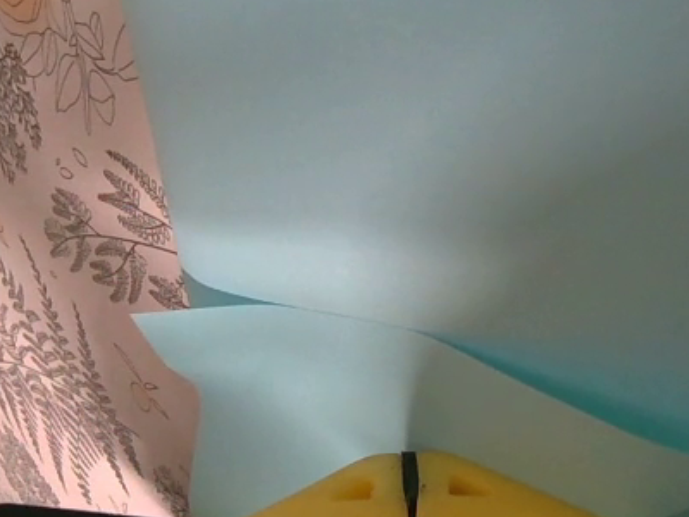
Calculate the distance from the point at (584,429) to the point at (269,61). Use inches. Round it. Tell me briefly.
Somewhere around 2 in.

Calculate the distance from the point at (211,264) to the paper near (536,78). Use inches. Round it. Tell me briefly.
Somewhere around 3 in.

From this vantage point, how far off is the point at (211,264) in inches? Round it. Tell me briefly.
Close to 5 in.

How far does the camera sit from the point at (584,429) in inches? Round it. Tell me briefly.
Depth: 3 in.

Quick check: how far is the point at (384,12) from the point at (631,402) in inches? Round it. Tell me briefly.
Somewhere around 2 in.

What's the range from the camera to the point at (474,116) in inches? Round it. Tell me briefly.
Maybe 3 in.

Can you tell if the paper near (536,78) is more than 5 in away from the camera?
no

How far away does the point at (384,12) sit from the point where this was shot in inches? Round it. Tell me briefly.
3 in, roughly.

